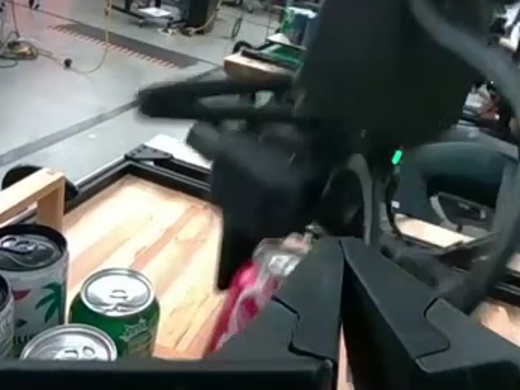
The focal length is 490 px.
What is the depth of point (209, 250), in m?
0.656
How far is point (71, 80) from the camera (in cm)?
355.6
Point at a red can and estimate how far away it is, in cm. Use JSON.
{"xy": [259, 277], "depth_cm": 28.2}
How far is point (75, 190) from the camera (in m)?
0.658
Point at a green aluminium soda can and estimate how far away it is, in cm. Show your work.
Pixel: (116, 306)
Edge pixels: (84, 281), (155, 332)
Span in pixels = sqrt((155 - 84)^2 + (332 - 281)^2) = 87 px
True span: about 6.4 cm
Distance = focal length * true span / span in pixels = 490 * 6.4 / 87 = 36.0 cm
